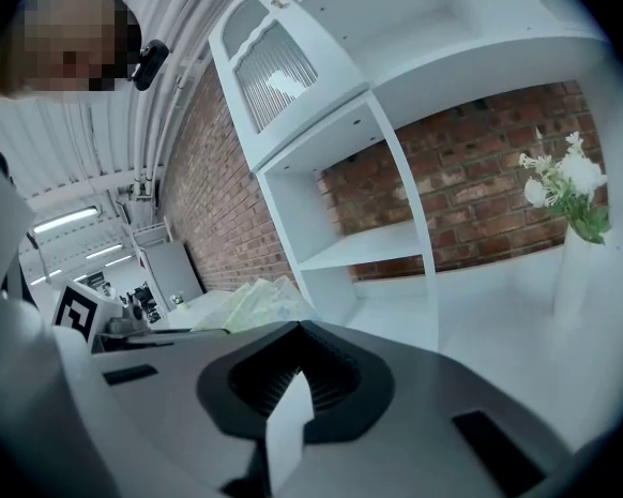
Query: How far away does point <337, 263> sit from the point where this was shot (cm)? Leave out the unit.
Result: 31.7
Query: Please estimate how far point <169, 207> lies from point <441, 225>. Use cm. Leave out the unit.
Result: 304.9
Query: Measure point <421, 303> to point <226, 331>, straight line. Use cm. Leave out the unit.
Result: 50.8
